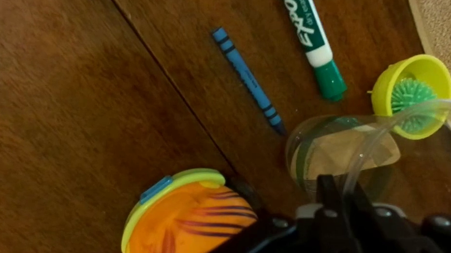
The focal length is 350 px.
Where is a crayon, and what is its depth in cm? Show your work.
Pixel: (251, 84)
Opposite edges: (216, 29), (284, 134)
Apparent span = sqrt((284 - 216)^2 + (134 - 29)^2) = 125 px
Physical span ≈ 8.4 cm
Distance = focal length * physical span / apparent span = 350 * 8.4 / 125 = 23.5 cm
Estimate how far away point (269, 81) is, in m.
0.244
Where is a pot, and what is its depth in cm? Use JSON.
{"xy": [384, 89], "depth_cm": 24.7}
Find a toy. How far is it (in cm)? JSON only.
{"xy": [188, 243], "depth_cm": 18.4}
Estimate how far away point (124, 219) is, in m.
0.228
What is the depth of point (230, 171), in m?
0.247
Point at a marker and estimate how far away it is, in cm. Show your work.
Pixel: (307, 28)
Opposite edges: (299, 40), (324, 30)
Apparent span = sqrt((324 - 299)^2 + (40 - 30)^2) = 27 px
Physical span ≈ 1.7 cm
Distance = focal length * physical span / apparent span = 350 * 1.7 / 27 = 22.0 cm
